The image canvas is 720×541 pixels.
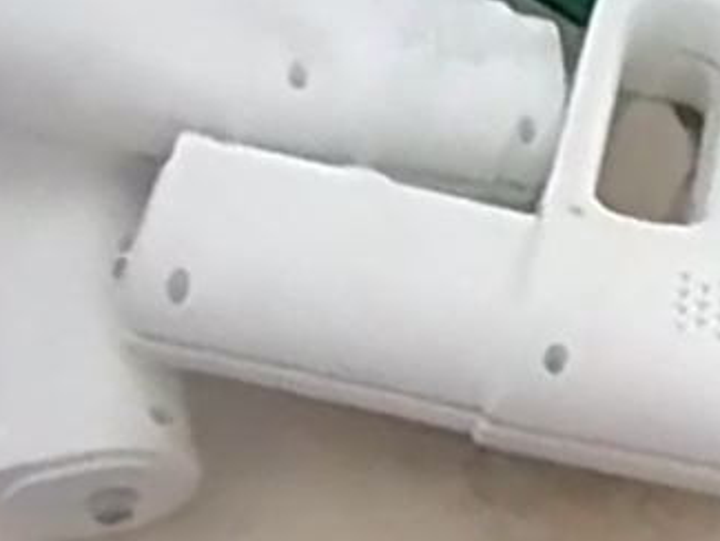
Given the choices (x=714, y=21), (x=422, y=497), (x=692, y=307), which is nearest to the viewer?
(x=692, y=307)

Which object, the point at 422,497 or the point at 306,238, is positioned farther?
the point at 422,497

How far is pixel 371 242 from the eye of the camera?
1.551 feet

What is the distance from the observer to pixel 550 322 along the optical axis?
1.539 ft

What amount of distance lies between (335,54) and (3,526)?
0.586ft

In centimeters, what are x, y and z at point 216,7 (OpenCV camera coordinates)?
(-4.2, -7.7, 50.9)

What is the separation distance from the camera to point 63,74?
503 millimetres

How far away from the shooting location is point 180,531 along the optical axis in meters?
0.520

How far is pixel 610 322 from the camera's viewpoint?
18.53 inches

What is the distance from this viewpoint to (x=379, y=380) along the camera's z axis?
0.483 meters

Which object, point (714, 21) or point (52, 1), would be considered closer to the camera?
point (52, 1)

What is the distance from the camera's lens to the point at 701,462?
0.480m

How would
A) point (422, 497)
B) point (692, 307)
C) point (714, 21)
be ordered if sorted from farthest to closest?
point (714, 21) > point (422, 497) > point (692, 307)

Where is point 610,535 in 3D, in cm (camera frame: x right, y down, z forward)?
(7.8, 8.3, 52.3)

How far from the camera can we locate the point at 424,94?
528mm

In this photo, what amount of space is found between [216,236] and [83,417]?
69 mm

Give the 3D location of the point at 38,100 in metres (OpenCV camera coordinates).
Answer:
(-0.093, -0.049, 0.509)

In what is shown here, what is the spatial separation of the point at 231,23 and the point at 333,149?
49 mm

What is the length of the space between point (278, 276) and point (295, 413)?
6.7 cm

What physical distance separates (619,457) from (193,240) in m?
0.137

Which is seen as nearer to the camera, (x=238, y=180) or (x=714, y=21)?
(x=238, y=180)

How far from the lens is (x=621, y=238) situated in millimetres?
505

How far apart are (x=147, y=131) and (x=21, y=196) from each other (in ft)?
0.155
